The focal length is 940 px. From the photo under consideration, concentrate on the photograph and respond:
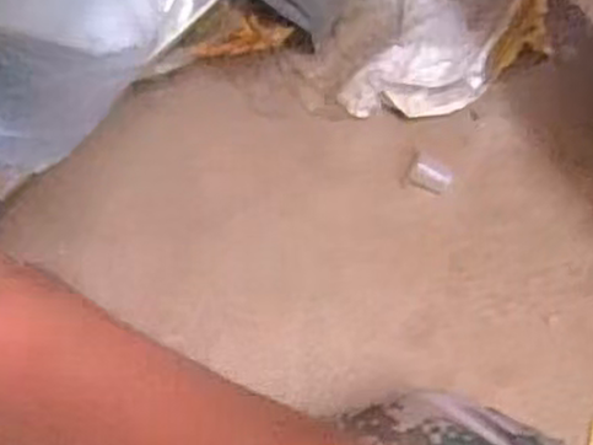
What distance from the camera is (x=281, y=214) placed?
644 millimetres

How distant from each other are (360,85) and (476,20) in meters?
0.091

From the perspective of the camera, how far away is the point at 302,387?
644 millimetres

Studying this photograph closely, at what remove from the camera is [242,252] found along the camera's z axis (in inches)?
25.55

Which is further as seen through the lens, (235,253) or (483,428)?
(235,253)

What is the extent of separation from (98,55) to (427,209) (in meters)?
0.235

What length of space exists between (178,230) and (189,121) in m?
0.076

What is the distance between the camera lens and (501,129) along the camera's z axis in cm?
62.0

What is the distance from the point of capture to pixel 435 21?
0.612m

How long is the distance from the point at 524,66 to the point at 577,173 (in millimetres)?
79

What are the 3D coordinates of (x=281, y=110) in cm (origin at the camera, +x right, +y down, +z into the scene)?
(-1.0, -7.7, 64.4)

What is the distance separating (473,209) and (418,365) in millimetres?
110

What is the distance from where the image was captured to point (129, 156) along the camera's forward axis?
0.663 m

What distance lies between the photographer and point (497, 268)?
617mm

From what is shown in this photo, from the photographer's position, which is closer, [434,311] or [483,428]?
[483,428]

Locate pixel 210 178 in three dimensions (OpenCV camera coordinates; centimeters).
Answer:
(-5.9, -3.0, 65.4)

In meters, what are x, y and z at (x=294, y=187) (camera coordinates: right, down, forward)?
(-0.001, -0.024, 0.643)

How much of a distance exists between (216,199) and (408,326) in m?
0.157

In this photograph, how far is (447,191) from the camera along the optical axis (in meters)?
0.622

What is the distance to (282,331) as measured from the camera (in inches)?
25.36

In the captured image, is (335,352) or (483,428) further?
(335,352)
